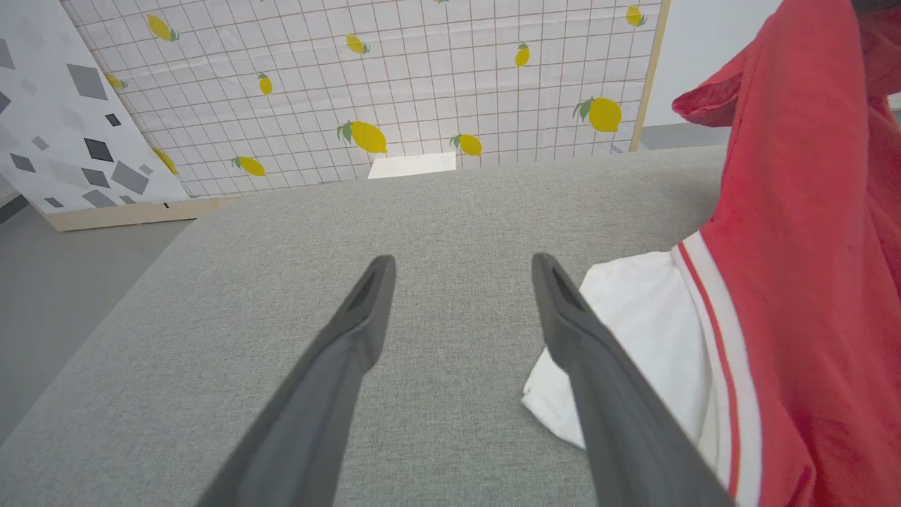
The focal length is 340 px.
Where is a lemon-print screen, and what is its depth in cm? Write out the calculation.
Pixel: (422, 70)
Opposite edges: (120, 99), (645, 99)
Apparent span = 645 - 120 = 525 px
Real span ≈ 127.6 cm
Depth = focal length · real span / apparent span = 340 · 127.6 / 525 = 82.6 cm
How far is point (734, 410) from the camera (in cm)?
16.1
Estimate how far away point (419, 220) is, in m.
0.317
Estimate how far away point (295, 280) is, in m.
0.276
